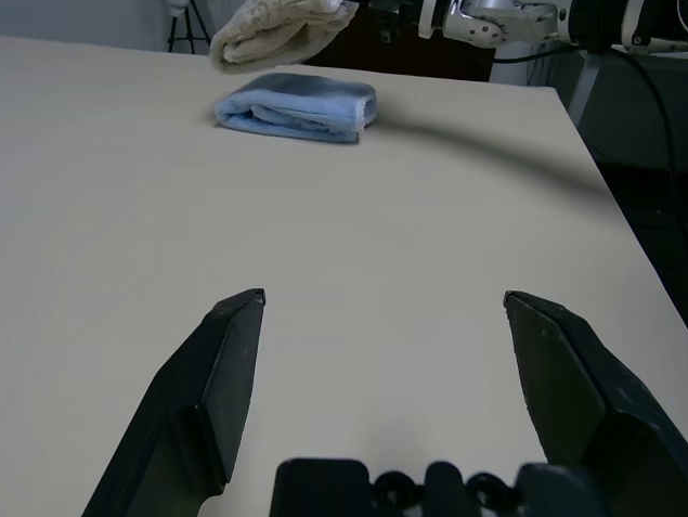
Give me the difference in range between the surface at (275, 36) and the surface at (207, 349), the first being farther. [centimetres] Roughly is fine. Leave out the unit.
36
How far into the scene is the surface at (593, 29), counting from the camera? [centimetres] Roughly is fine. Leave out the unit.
36
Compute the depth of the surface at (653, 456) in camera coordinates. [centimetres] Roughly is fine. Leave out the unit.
7
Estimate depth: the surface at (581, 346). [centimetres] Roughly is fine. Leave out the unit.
9
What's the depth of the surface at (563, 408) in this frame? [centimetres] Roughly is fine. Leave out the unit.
8
